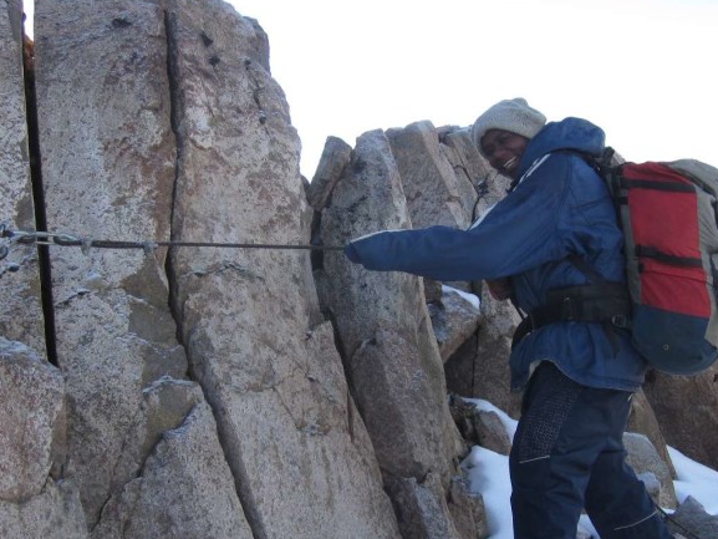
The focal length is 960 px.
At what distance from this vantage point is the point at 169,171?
6173 millimetres

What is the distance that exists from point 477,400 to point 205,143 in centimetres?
376

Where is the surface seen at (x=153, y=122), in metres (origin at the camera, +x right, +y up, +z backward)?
(-1.34, 0.96, -6.23)

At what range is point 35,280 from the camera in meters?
5.57

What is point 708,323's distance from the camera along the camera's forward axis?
4.87 m

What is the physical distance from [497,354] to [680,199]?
4.26m

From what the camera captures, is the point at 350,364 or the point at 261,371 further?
the point at 350,364

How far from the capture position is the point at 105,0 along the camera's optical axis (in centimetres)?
657

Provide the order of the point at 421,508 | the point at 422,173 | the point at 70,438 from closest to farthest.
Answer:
the point at 70,438, the point at 421,508, the point at 422,173

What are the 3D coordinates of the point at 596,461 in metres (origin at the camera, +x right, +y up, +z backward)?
(1.33, -1.08, -5.39)

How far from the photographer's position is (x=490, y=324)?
30.4ft

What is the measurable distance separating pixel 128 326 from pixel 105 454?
30.5 inches

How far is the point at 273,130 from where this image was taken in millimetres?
6911

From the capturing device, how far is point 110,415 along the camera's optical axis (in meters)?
5.38

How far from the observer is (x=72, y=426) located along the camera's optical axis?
17.5ft

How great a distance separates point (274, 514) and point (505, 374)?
400 cm

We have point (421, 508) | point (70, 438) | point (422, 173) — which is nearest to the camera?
point (70, 438)

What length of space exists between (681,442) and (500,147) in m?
6.27

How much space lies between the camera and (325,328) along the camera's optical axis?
22.2 feet

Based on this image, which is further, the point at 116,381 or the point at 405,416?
the point at 405,416

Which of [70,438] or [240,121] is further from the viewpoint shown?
[240,121]

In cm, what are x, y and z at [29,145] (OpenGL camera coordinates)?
(-206, 78, -597)

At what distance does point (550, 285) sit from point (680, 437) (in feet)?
20.9
